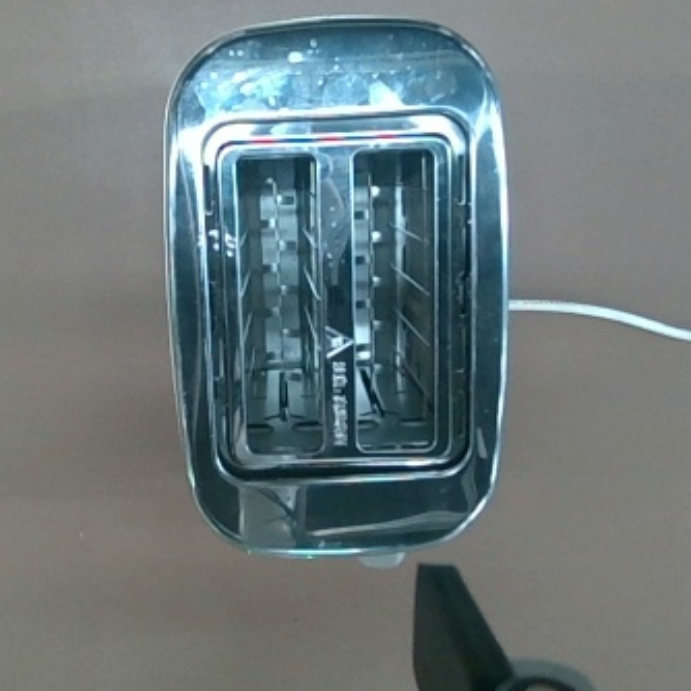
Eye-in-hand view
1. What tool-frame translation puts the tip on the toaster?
right by 0.055m, up by 0.026m and forward by 0.208m
